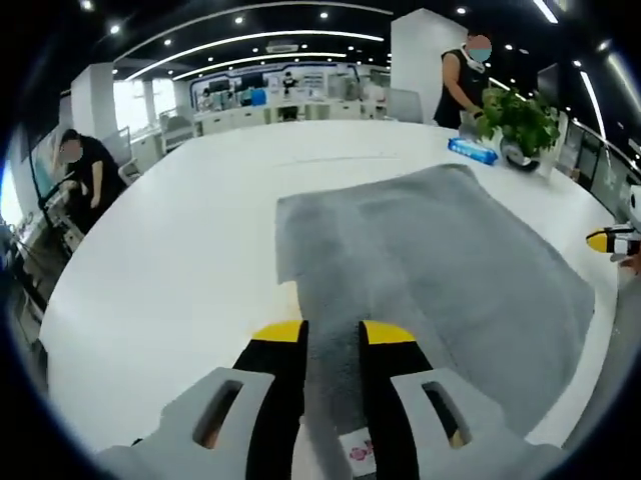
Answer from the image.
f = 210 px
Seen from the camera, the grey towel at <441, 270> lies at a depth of 17.9 centimeters.
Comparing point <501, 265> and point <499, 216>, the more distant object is point <499, 216>.
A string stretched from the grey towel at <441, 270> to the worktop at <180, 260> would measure 26.6 centimeters.
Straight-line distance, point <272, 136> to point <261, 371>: 69.2 centimeters.
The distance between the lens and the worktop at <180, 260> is 18.7 centimeters.
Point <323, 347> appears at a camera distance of 12.7 centimeters.
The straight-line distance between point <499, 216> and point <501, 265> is 12.2 centimeters.
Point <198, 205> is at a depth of 27.8 centimeters.
